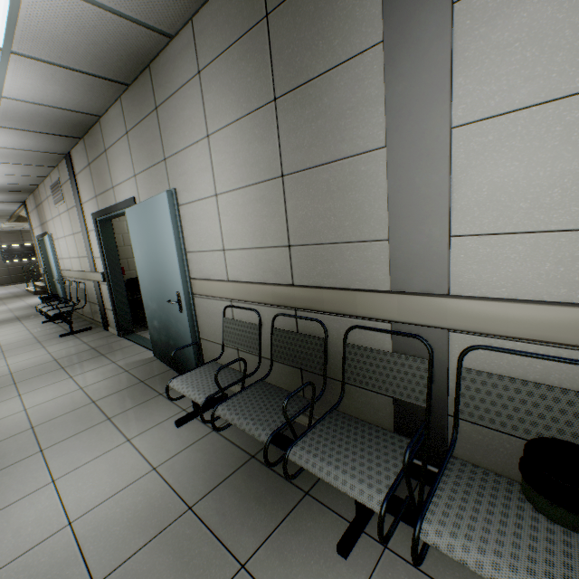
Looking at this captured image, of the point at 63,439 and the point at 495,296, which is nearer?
the point at 495,296

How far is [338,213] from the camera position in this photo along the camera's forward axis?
1.80 m

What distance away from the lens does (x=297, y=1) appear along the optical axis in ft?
5.55

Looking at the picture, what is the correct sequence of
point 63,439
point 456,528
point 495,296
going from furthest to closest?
1. point 63,439
2. point 495,296
3. point 456,528

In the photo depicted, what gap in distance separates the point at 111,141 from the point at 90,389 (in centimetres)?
315

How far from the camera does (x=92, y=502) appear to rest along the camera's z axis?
1.85 meters

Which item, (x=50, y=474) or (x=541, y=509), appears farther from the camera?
(x=50, y=474)

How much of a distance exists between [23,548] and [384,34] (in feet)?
10.8

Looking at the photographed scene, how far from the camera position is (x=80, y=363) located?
13.8 ft

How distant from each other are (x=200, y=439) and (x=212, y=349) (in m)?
1.02

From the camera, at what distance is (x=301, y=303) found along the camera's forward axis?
82.1 inches

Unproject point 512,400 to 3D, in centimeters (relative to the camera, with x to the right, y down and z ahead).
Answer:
(99, 49, 129)

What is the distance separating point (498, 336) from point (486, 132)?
2.94ft

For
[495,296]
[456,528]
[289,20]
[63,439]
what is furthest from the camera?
[63,439]

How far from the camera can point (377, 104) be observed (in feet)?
4.96

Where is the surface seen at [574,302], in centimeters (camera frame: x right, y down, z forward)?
(115, 5, 117)

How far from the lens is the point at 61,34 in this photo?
2328mm

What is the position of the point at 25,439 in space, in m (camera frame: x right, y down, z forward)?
(-2.33, 1.32, 2.56)

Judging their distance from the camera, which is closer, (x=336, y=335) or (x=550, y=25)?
(x=550, y=25)

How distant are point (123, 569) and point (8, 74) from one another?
4134 millimetres

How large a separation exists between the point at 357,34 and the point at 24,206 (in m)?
11.7

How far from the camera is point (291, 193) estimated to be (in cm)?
201

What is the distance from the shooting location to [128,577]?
1407 mm
